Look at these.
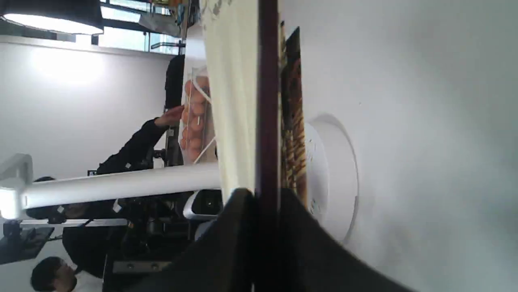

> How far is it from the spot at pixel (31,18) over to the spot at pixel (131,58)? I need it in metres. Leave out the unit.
0.84
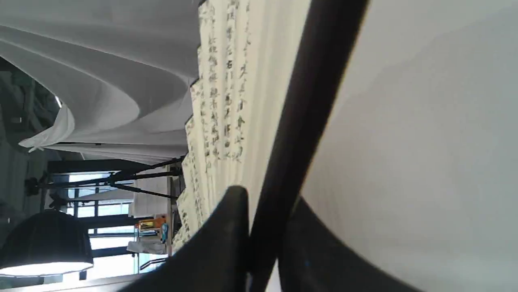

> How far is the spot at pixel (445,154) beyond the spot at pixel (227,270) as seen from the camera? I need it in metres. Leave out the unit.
0.16
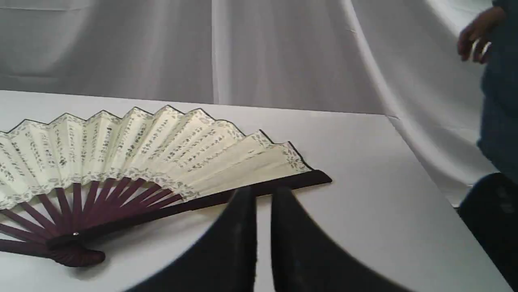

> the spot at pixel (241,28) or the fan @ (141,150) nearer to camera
fan @ (141,150)
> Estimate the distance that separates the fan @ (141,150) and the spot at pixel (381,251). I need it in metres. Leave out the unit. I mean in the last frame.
0.33
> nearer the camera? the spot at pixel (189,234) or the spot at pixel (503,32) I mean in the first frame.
spot at pixel (503,32)
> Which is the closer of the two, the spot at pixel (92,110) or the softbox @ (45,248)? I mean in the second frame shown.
spot at pixel (92,110)
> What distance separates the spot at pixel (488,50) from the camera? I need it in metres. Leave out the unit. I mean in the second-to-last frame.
0.20
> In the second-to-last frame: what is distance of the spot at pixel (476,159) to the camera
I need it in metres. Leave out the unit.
0.21
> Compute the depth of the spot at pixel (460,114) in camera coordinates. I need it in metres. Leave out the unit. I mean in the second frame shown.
0.22
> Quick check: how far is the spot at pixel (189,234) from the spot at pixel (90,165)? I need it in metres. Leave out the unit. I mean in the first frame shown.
2.56
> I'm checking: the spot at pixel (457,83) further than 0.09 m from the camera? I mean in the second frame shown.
yep
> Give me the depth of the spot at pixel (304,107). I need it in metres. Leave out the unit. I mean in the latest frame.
1.51
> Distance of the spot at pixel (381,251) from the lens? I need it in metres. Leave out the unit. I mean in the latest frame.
0.39
